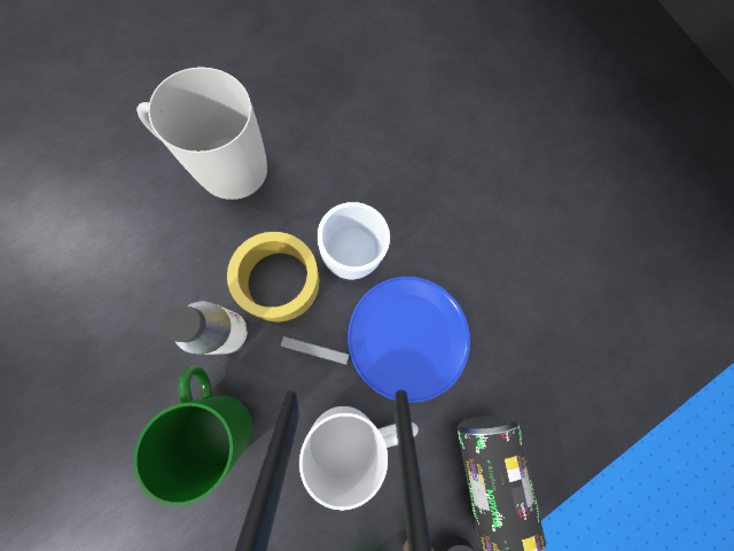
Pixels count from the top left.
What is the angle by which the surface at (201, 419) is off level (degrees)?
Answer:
0
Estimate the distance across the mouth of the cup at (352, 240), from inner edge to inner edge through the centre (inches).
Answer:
2.8
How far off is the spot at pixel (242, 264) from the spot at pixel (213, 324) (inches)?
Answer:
3.9
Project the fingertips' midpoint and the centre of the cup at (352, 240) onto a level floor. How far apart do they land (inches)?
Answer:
5.8
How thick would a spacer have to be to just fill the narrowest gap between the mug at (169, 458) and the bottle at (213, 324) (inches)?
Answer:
0.6
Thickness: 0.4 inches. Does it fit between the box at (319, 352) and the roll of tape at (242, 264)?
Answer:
Yes
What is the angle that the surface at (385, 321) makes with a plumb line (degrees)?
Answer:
90
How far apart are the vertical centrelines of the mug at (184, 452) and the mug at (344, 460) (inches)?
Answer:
5.5
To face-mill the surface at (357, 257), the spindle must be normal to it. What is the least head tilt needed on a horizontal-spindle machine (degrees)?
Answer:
90
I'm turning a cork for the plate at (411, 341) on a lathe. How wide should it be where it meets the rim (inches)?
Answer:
5.8
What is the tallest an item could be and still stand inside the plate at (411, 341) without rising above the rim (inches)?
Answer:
0.3
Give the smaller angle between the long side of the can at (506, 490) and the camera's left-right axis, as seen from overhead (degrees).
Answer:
81
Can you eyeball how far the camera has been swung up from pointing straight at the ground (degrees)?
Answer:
14
